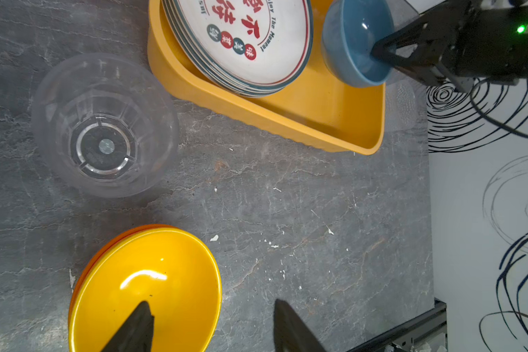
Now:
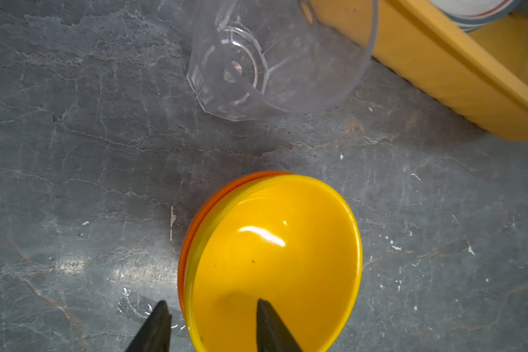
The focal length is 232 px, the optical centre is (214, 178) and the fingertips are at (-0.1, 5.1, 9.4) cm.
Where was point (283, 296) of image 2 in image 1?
[173, 316]
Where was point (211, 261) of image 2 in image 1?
[106, 309]
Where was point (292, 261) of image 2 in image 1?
[172, 288]
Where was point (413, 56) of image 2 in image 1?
[240, 114]
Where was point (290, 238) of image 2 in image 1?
[168, 271]
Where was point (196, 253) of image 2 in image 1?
[72, 313]
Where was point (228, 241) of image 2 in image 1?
[112, 291]
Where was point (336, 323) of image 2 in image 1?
[210, 326]
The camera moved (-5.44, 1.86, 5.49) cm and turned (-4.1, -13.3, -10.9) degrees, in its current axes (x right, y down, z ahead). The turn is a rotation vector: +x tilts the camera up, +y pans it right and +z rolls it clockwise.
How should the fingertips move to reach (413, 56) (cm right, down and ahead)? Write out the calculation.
In image 1: (240, 114)
Lens distortion: small
Corrected for the turn = (240, 114) rotated by (4.1, 13.3, 10.9) degrees = (313, 103)
Parallax in x = 313 − 413 = -100 px
Pixels from centre = 313 − 214 = 99 px
Depth = (focal length × move right − pixels from centre × move ahead) ÷ parallax = (232 × (-5.44) − 99 × 5.49) ÷ (-100) = (-1262.08 − 543.51) ÷ (-100) = -1805.59 ÷ (-100) = 18.1 cm
Right of the camera ≈ 15.6 cm
Down from the camera ≈ -8.9 cm
Offset = (right, down, depth) − fingertips = (15.6, -8.9, 18.1) − (-0.1, 5.1, 9.4) = (15.7, -14.0, 8.7) cm
Between the fingers? no
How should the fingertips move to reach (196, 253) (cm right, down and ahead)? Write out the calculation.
In image 1: (72, 313)
Lens distortion: small
Corrected for the turn = (72, 313) rotated by (4.1, 13.3, 10.9) degrees = (123, 258)
Parallax in x = 123 − 196 = -73 px
Pixels from centre = 123 − 214 = -91 px
Depth = (focal length × move right − pixels from centre × move ahead) ÷ parallax = (232 × (-5.44) − (-91) × 5.49) ÷ (-73) = (-1262.08 − (-499.59)) ÷ (-73) = -762.49 ÷ (-73) = 10.4 cm
Right of the camera ≈ -0.8 cm
Down from the camera ≈ 3.2 cm
Offset = (right, down, depth) − fingertips = (-0.8, 3.2, 10.4) − (-0.1, 5.1, 9.4) = (-0.7, -1.9, 1.0) cm
Between the fingers? no
